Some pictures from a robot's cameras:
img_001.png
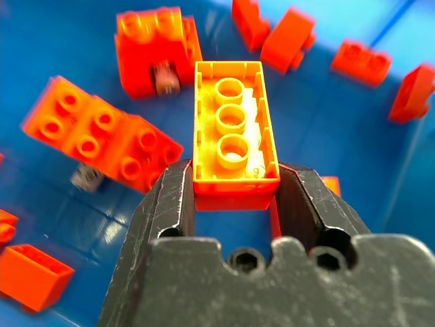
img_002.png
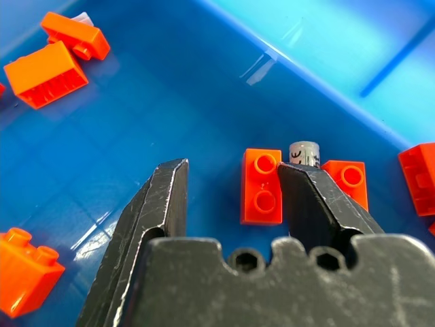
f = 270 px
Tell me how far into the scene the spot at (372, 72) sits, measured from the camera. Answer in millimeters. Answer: 146mm
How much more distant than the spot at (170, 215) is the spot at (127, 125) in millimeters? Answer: 74mm
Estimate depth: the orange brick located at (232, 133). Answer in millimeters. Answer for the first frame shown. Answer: 103mm
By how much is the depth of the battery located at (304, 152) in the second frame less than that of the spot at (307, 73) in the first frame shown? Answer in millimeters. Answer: 43mm
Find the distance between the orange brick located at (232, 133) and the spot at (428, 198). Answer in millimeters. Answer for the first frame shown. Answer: 127mm
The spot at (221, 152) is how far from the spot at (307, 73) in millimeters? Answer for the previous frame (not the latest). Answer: 99mm
